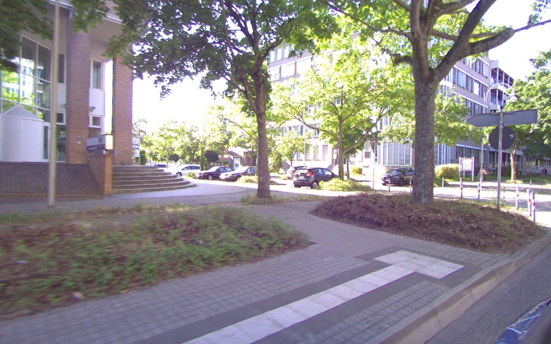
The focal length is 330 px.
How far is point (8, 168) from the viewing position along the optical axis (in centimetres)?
1107

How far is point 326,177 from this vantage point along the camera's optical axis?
848 inches

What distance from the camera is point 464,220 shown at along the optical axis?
23.7ft

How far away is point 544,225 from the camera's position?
9.04 m

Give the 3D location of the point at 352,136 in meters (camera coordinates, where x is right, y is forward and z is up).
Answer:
(7.85, 34.00, 3.50)

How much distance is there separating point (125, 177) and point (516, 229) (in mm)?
12820

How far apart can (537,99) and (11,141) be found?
125ft

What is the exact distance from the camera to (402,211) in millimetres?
7464

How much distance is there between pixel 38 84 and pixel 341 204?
777 inches

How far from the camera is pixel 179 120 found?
131ft

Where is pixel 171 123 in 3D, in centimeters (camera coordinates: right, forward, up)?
(-1229, 3775, 549)

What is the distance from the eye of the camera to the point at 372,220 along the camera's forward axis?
7375mm

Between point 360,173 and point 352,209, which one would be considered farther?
point 360,173

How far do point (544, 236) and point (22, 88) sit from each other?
80.3 feet

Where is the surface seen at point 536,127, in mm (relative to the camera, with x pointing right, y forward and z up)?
(23512, 30835, 3885)

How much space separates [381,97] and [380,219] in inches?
548

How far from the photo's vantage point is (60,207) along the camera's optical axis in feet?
26.5

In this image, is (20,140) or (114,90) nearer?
(20,140)

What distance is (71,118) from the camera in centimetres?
1366

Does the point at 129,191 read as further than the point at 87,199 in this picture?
Yes

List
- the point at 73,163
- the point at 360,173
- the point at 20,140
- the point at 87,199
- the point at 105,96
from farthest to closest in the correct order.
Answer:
the point at 360,173
the point at 105,96
the point at 20,140
the point at 73,163
the point at 87,199

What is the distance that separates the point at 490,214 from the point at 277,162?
46.8 m

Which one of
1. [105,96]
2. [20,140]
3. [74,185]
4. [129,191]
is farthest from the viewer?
[105,96]
